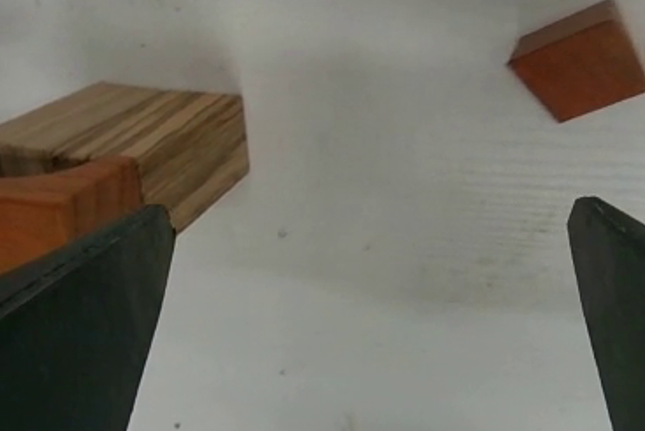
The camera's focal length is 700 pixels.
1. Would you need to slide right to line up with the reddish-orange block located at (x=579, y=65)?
Yes
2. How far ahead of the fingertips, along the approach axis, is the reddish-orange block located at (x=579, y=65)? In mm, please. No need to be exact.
Only counting the approach direction, the reddish-orange block located at (x=579, y=65) is forward of the fingertip plane by 48 millimeters.
